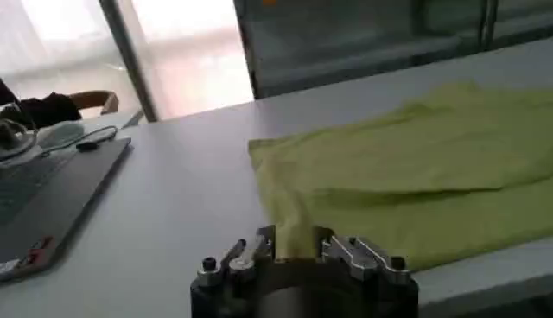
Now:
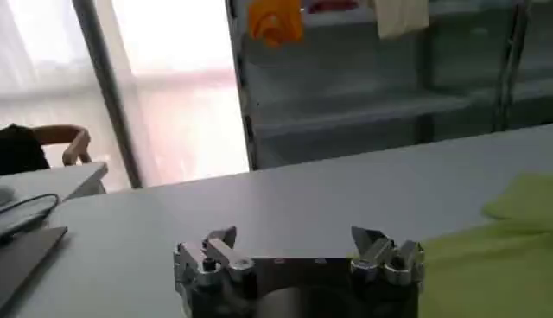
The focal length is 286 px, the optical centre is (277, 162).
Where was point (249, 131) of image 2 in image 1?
[253, 80]
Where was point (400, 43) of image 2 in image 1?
out of view
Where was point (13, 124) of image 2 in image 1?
[53, 93]
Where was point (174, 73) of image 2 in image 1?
[185, 36]
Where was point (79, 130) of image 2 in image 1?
[108, 94]
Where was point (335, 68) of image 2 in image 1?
[332, 20]
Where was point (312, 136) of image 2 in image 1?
[313, 86]
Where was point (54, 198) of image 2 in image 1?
[113, 129]
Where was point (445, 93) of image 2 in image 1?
[435, 36]
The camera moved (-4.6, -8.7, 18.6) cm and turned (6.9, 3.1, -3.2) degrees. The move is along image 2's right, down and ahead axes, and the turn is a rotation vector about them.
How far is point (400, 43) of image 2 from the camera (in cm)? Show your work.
In image 1: out of view, so can't triangulate
Depth by eye: about 139.7 cm
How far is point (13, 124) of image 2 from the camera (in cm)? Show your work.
In image 1: (53, 93)
Lens distortion: small
With the camera's turn undone = (53, 93) rotated by (-6.9, -3.1, 3.2) degrees = (36, 113)
Disparity in x = 36 - 13 = 23 px
Pixels from centre = 36 - 277 = -241 px
Depth = (focal length * move right - pixels from centre * move ahead) / disparity = (286 * (-4.6) - (-241) * 18.6) / 23 = (-1315.6 - (-4482.6)) / 23 = 3167 / 23 = 137.7 cm
